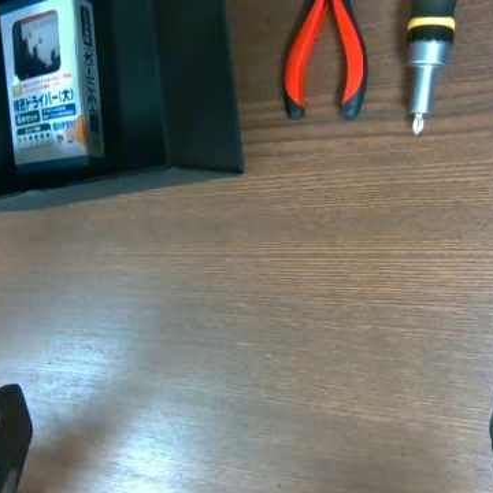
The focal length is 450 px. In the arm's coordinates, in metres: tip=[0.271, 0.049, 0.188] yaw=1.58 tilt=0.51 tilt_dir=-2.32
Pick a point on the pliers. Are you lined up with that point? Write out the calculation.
Pliers: at (307, 33)
Going straight down, the gripper lands at: (385, 276)
Error right in the image ≈ -0.050 m
Error up in the image ≈ 0.148 m
Image right, in the arm's axes = (cos(yaw), sin(yaw)) = (cos(1.58), sin(1.58)) = (-0.009, 1.000)
Image up, in the arm's axes = (-sin(yaw), cos(yaw)) = (-1.000, -0.009)
Move = error right × image right + error up × image up = -0.050 × (-0.009, 1.000) + 0.148 × (-1.000, -0.009) = (-0.148, -0.051) m
Goal = tip + move = (0.271, 0.049) + (-0.148, -0.051) = (0.123, -0.002) m
Length of the move = √((-0.148)² + (-0.051)²) = 0.157 m
Lined up (within 0.02 m)? 0.157 ≥ 0.02, so no
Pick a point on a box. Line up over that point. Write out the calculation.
Box: at (48, 47)
Going straight down, the gripper lands at: (385, 276)
Error right in the image ≈ -0.247 m
Error up in the image ≈ 0.160 m
Image right, in the arm's axes = (cos(yaw), sin(yaw)) = (cos(1.58), sin(1.58)) = (-0.009, 1.000)
Image up, in the arm's axes = (-sin(yaw), cos(yaw)) = (-1.000, -0.009)
Move = error right × image right + error up × image up = -0.247 × (-0.009, 1.000) + 0.160 × (-1.000, -0.009) = (-0.158, -0.248) m
Goal = tip + move = (0.271, 0.049) + (-0.158, -0.248) = (0.113, -0.199) m
Length of the move = √((-0.158)² + (-0.248)²) = 0.294 m
Lined up to begin with (within 0.02 m)? 0.294 ≥ 0.02, so no
